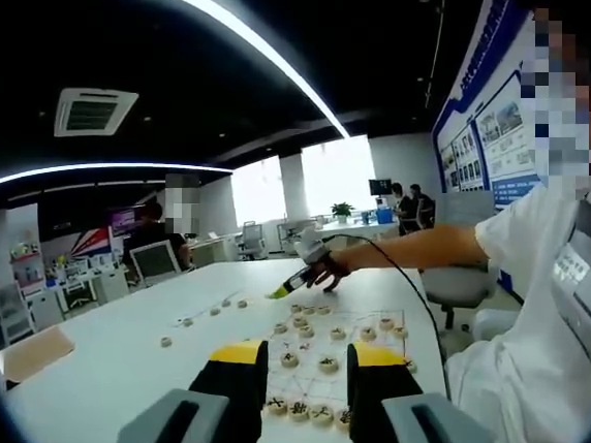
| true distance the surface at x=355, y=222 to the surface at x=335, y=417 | 2.7 m |
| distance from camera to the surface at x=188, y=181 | 5.6 m |
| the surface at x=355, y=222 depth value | 2.8 m |
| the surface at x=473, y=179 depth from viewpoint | 2.2 m |
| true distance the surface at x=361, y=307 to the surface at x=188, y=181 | 6.2 m |
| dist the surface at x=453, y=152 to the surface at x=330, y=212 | 3.0 m |
